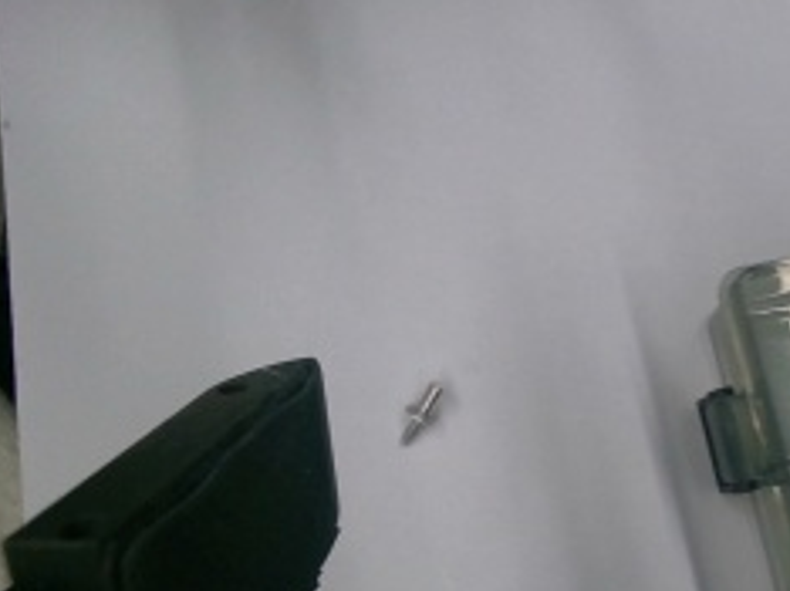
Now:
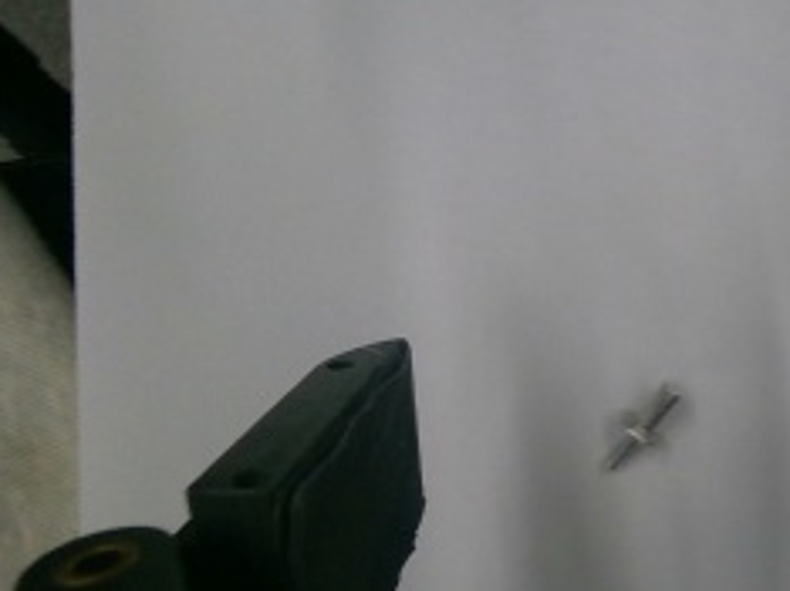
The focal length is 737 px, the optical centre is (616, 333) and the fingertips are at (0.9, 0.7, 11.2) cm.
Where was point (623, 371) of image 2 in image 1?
[408, 373]
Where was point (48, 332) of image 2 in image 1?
out of view
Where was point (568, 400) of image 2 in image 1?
[371, 396]
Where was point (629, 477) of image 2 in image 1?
[418, 450]
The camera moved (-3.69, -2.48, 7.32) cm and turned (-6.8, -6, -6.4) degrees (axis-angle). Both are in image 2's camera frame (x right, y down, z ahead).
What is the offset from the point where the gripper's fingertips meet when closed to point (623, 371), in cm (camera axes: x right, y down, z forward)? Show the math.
Match in image 1: (408, 373)
Lens distortion: small
With the camera's turn undone = (408, 373) rotated by (6.8, 6, 6.4) degrees = (491, 267)
Shift in x = 491 - 623 = -132 px
Pixels from centre = 491 - 616 = -125 px
Depth = (focal length * move right - pixels from centre * move ahead) / shift = (737 * (-3.69) - (-125) * 7.32) / (-132) = (-2719.53 - (-915)) / (-132) = -1804.53 / (-132) = 13.7 cm
Right of the camera = (x - centre x) * depth / focal length = (623 - 616) * 13.7 / 737 = 0.1 cm
Down from the camera = (y - centre y) * depth / focal length = (371 - 333) * 13.7 / 737 = 0.7 cm
Offset = (right, down, depth) - fingertips = (0.1, 0.7, 13.7) - (0.9, 0.7, 11.2) = (-0.8, 0.0, 2.5) cm
Between the fingers? no
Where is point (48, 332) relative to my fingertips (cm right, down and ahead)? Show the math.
Match in image 1: out of view, so can't triangulate
Depth ~ 19.1 cm
Right of the camera ~ -14.9 cm
Down from the camera ~ 0.0 cm
Offset = (right, down, depth) - fingertips = (-14.9, 0.0, 19.1) - (0.9, 0.7, 11.2) = (-15.8, -0.7, 7.9) cm
Between the fingers? no
